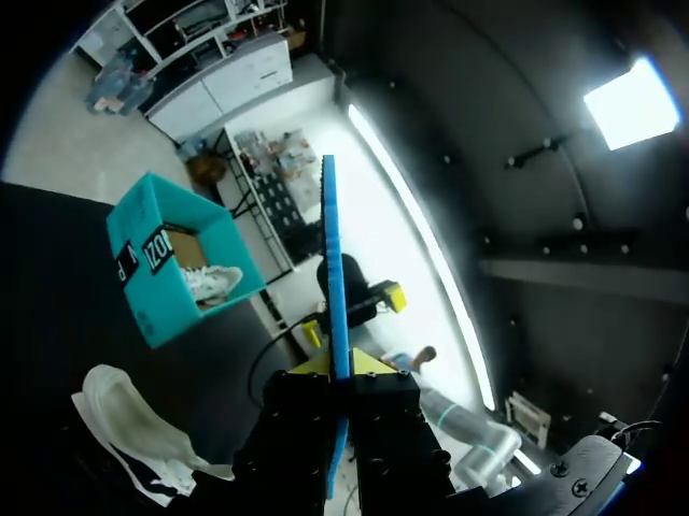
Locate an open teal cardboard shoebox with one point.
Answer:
(145, 295)

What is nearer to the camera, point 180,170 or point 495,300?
point 180,170

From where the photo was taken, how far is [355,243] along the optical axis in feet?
10.564

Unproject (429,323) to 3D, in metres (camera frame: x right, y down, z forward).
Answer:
(1.310, 0.930, 3.364)

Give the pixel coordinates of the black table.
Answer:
[54, 280]

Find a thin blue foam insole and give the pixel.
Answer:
(333, 258)

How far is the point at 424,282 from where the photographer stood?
3.344m

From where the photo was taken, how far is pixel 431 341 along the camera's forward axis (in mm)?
3382

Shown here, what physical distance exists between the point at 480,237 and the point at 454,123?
1.664 metres

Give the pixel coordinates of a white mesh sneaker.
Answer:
(128, 414)

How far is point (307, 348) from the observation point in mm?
3167

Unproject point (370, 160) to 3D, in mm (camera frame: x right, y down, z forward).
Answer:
(380, -1614, 3260)

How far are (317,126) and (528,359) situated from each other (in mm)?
5282

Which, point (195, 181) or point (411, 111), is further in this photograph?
point (411, 111)

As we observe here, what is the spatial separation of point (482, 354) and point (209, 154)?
508.7 centimetres

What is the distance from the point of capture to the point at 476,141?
2.078 metres

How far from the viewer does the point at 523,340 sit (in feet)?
8.927

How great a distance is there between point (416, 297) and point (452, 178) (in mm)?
1858

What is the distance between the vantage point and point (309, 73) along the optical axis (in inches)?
97.17

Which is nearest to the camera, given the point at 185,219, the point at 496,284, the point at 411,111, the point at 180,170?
the point at 185,219

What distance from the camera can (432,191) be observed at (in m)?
3.001
